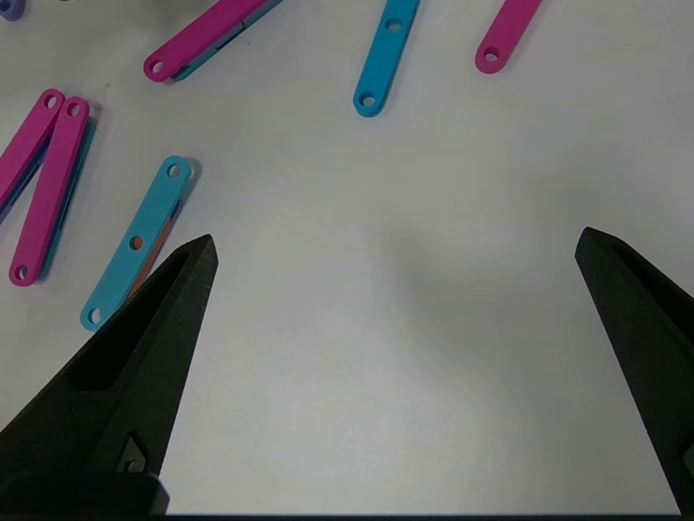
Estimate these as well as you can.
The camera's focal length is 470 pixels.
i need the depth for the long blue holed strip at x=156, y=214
roughly 28.7 centimeters

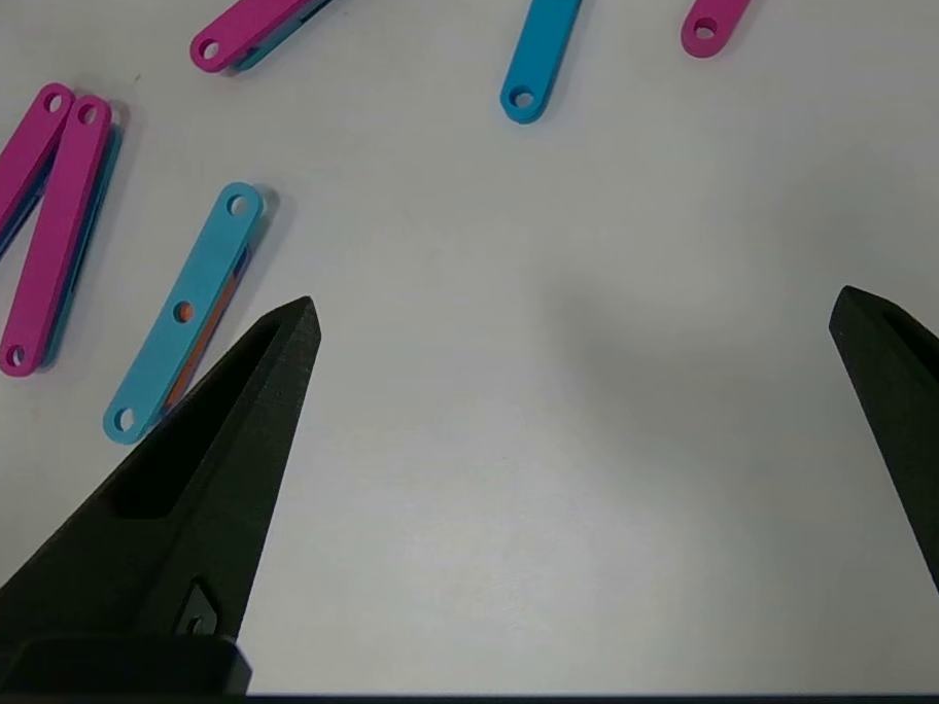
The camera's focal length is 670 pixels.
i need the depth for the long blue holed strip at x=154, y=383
roughly 27.5 centimeters

